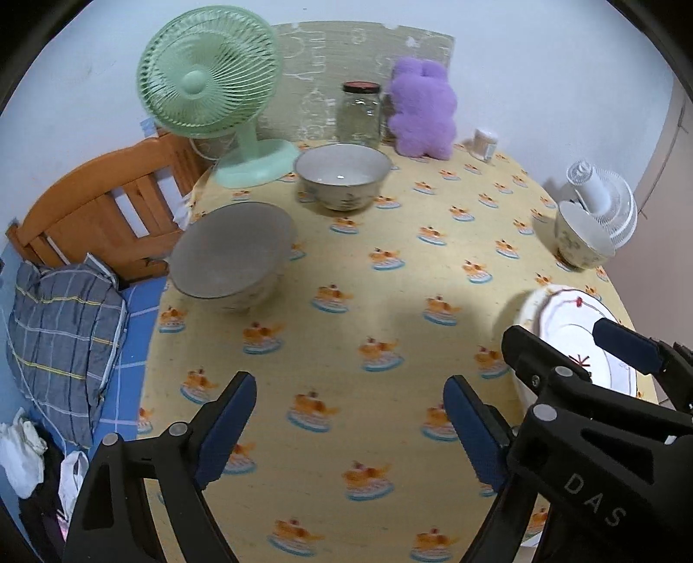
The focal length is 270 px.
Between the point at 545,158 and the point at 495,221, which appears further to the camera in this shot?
the point at 545,158

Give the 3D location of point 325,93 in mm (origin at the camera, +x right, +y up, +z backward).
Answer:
(-50, 427, -419)

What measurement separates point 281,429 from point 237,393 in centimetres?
13.5

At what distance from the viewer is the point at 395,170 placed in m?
0.426

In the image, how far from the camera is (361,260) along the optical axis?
307 millimetres

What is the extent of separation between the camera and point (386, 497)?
173 millimetres

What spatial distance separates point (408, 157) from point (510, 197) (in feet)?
0.696

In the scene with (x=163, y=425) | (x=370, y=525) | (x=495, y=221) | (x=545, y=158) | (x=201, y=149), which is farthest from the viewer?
(x=545, y=158)

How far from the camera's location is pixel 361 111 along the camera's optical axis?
15.22 inches

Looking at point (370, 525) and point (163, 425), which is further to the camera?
point (163, 425)

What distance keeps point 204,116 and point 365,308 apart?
332mm

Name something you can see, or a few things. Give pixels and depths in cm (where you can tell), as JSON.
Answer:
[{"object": "grey-lined bowl", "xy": [232, 257], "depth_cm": 26.0}, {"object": "floral bowl", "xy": [342, 175], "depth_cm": 35.5}, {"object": "worktop", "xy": [390, 268], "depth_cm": 30.0}, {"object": "glass jar", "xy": [361, 114]}, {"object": "green fan", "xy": [208, 73]}, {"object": "purple plush toy", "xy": [422, 110], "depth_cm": 38.7}]

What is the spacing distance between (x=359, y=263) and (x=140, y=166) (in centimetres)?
57.7

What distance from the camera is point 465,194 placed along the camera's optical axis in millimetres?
396

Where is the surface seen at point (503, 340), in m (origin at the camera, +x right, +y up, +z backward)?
(0.074, -0.018, -0.112)

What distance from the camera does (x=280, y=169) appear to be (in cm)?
40.9

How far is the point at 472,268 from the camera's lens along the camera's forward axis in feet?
1.000

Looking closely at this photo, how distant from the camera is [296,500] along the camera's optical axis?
0.170 meters
